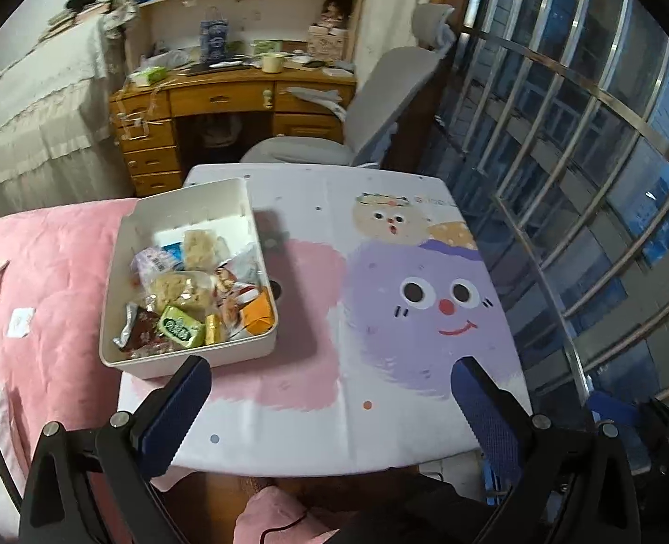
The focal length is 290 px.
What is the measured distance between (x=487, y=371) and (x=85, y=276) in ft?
3.098

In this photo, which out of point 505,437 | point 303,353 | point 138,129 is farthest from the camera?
point 138,129

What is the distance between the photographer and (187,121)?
4.072ft

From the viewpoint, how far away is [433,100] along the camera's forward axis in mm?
866

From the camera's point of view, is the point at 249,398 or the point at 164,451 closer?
the point at 164,451

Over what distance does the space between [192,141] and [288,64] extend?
68.2cm

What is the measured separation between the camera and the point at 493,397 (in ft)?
0.263

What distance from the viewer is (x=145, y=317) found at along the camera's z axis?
0.331 m

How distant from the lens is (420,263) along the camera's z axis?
54.0cm

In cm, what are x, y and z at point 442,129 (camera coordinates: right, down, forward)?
(38.7, -51.0, 88.8)

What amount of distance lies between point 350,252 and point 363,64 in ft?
3.161

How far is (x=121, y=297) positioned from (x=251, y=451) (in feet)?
0.991

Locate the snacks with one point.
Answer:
[190,297]

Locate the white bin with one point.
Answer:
(255, 223)

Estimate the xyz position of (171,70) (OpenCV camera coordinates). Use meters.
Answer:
(-0.862, -1.084, 1.072)

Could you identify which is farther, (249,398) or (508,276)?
(508,276)

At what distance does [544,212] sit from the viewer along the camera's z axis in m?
0.490

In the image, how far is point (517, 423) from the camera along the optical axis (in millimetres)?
67

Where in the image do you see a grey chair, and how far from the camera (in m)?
(377,101), 0.789 m

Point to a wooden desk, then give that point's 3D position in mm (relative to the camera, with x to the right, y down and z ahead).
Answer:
(237,101), at (-428, -761, 1068)

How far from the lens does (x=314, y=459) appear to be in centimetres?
31.7

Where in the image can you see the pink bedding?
[50,265]
